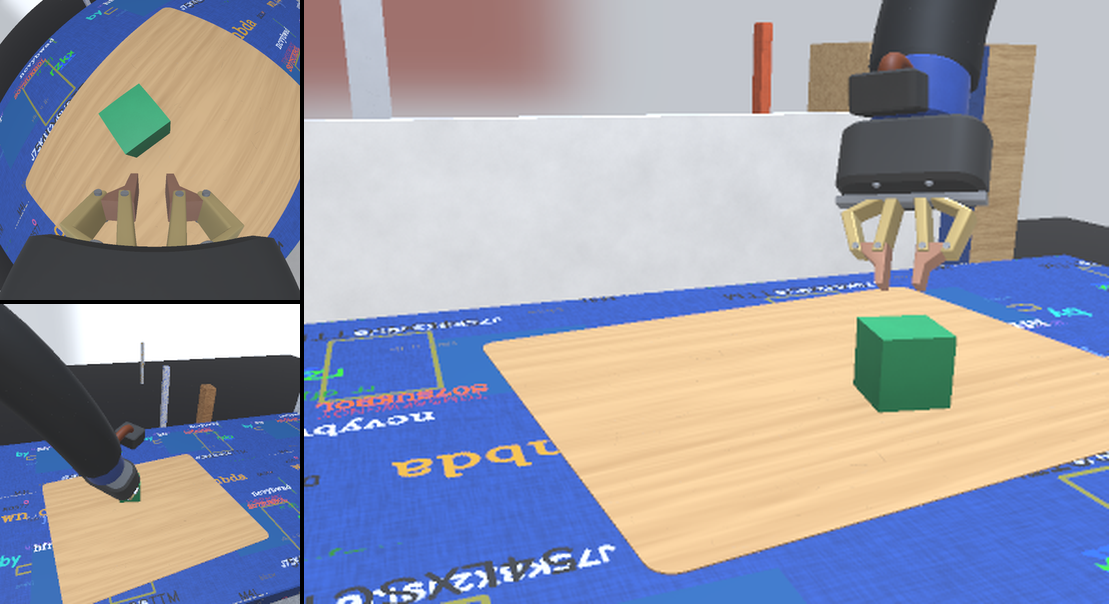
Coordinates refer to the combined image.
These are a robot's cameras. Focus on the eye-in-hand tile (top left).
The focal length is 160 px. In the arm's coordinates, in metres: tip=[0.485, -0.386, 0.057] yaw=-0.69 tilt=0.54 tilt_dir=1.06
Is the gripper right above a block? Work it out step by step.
Block: pixel (135, 122)
Spot straight below the gripper: (157, 178)
Offset right in the image: about -0.014 m
Offset up in the image: about 0.047 m
Image right, in the arm's axes = (cos(yaw), sin(yaw)) = (cos(-0.69), sin(-0.69)) = (0.771, -0.637)
Image up, in the arm's axes = (-sin(yaw), cos(yaw)) = (0.637, 0.771)
Move = offset right * image right + offset up * image up = -0.014 * (0.771, -0.637) + 0.047 * (0.637, 0.771) = (0.019, 0.045) m
New position = tip + move = (0.485, -0.386) + (0.019, 0.045) = (0.504, -0.341) m
Length of the move = sqrt(0.019^2 + 0.045^2) = 0.049 m
Lined up (within 0.02 m)? 0.049 >= 0.02, so no
